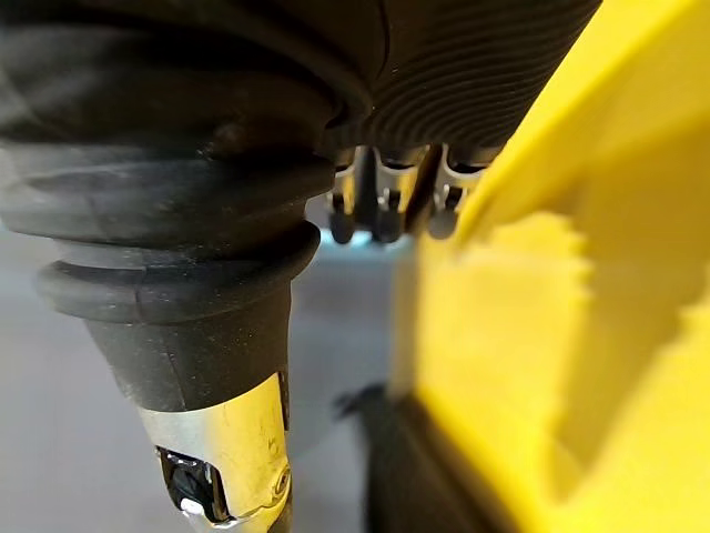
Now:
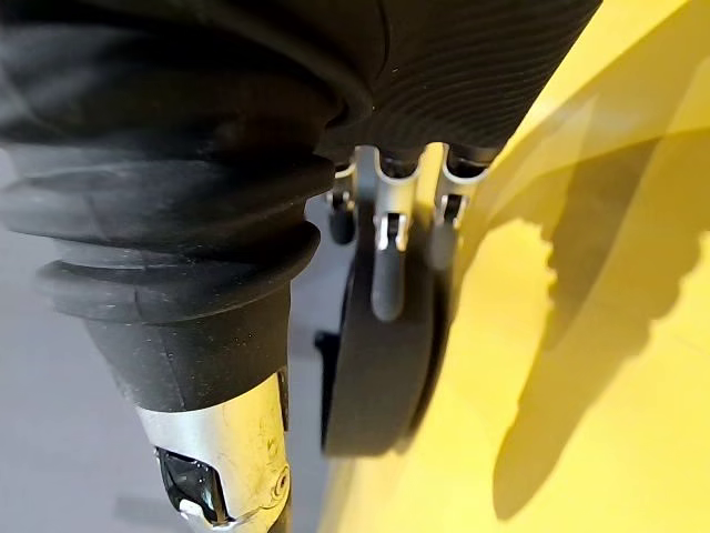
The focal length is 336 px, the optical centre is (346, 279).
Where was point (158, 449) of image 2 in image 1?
on the gripper
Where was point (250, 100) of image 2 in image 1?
on the gripper
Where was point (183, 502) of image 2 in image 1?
on the gripper
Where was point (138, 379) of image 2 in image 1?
on the gripper
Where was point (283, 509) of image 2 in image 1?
on the gripper
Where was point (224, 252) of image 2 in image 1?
on the gripper
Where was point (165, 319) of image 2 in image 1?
on the gripper
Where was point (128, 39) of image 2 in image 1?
on the gripper
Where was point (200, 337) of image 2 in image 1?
on the gripper
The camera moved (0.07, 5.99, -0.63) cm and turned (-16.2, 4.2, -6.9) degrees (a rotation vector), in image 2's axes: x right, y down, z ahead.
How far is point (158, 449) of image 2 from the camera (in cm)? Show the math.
In image 1: it moves with the camera, so can't triangulate
Depth by eye ≈ 9.1 cm
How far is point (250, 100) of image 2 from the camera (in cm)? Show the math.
In image 1: it moves with the camera, so can't triangulate
Depth by eye ≈ 4.9 cm
